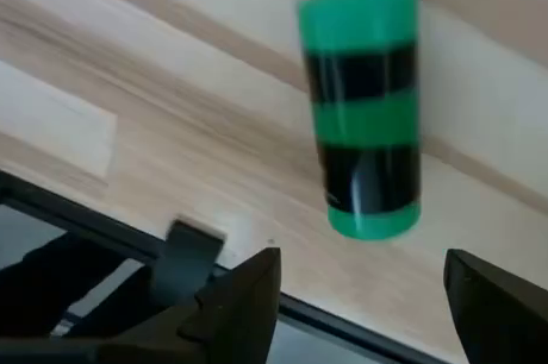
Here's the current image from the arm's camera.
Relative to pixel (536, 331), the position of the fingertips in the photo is higher.
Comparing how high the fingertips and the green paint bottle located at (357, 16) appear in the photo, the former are lower.
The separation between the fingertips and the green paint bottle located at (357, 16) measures 0.07 metres.
